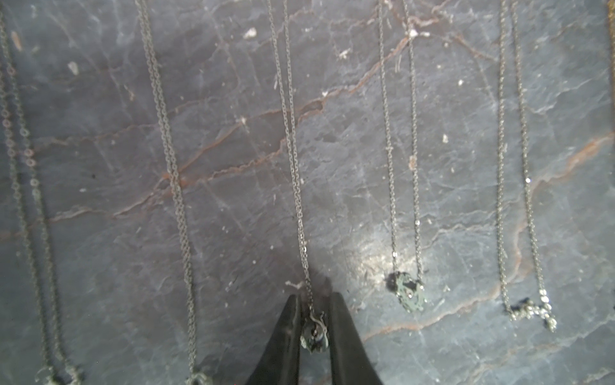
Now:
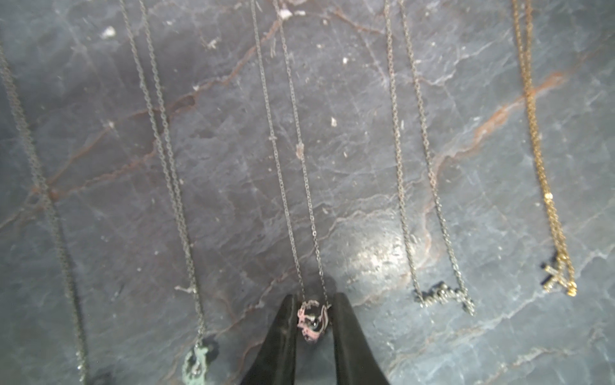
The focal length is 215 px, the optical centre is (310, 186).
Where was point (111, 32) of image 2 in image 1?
[253, 33]
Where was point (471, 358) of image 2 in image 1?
[546, 373]
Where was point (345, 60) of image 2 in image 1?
[460, 82]
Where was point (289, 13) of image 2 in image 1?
[415, 33]
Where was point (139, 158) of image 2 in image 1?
[265, 155]
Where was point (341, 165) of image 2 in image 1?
[448, 179]
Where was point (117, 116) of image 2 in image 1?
[249, 113]
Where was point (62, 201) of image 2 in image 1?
[189, 189]
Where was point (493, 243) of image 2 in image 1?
[575, 265]
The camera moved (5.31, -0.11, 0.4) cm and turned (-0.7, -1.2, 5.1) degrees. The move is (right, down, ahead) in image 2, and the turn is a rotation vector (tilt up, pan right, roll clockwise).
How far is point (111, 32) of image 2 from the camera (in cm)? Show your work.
In image 1: (253, 33)
Lens distortion: small, but non-square pixels can throw off triangulation
Estimated depth ~ 8.7 cm
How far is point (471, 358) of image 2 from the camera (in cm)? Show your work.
In image 1: (546, 373)
Lens distortion: small, but non-square pixels can throw off triangulation
Estimated depth ~ 10.5 cm
